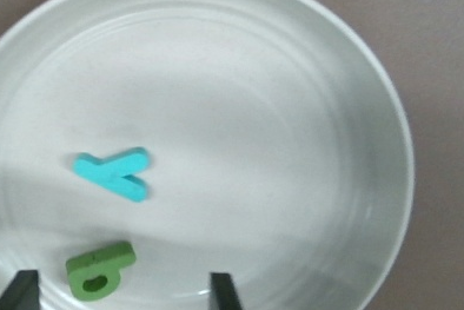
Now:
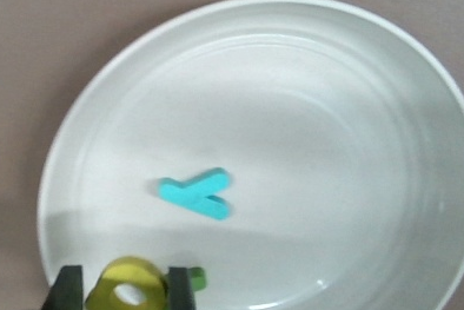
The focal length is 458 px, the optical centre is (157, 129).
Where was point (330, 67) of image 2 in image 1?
[264, 51]
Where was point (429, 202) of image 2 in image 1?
[358, 202]
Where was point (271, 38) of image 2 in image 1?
[202, 13]
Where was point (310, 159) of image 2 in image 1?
[238, 147]
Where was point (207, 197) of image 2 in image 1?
[124, 177]
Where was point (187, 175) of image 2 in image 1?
[107, 152]
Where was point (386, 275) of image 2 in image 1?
[310, 274]
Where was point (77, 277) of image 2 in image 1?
on the gripper
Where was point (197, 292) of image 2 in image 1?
[112, 275]
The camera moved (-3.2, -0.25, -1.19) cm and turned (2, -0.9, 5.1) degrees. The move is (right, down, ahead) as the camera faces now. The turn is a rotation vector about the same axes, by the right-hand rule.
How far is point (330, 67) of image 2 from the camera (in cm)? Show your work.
Same point in image 1: (264, 51)
Lens distortion: small
Corrected for the turn = (264, 51) rotated by (-2, 0.9, -5.1) degrees = (264, 58)
Parallax in x = 264 - 330 = -66 px
Pixels from centre = 264 - 157 = 107 px
Depth = (focal length · move right - pixels from centre · move ahead) / parallax = (458 · (-3.2) - 107 · (-1.19)) / (-66) = (-1465.6 - (-127.33)) / (-66) = -1338.27 / (-66) = 20.3 cm
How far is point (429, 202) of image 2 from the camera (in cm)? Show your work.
Same point in image 1: (358, 202)
Lens distortion: small
Corrected for the turn = (358, 202) rotated by (-2, 0.9, -5.1) degrees = (374, 200)
Parallax in x = 374 - 429 = -55 px
Pixels from centre = 374 - 157 = 217 px
Depth = (focal length · move right - pixels from centre · move ahead) / parallax = (458 · (-3.2) - 217 · (-1.19)) / (-55) = (-1465.6 - (-258.23)) / (-55) = -1207.37 / (-55) = 22.0 cm
